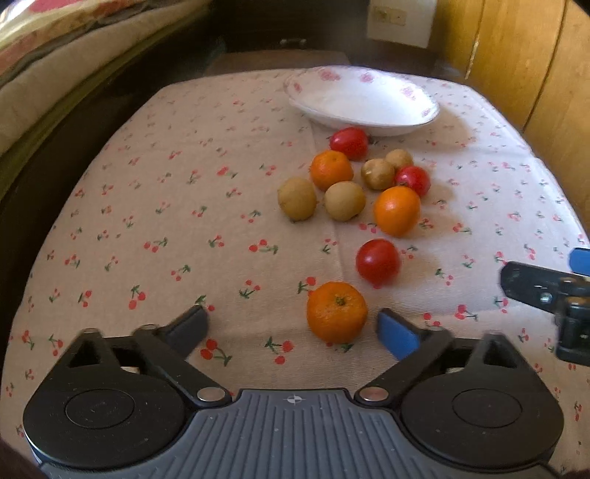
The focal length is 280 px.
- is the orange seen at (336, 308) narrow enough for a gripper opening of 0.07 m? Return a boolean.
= True
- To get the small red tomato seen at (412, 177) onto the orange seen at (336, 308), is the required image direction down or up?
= down
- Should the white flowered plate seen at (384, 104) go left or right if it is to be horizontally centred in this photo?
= left
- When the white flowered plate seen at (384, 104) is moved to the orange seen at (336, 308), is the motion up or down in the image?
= down
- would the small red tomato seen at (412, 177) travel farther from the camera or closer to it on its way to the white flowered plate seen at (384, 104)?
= farther
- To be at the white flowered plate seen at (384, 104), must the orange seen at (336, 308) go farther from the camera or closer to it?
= farther
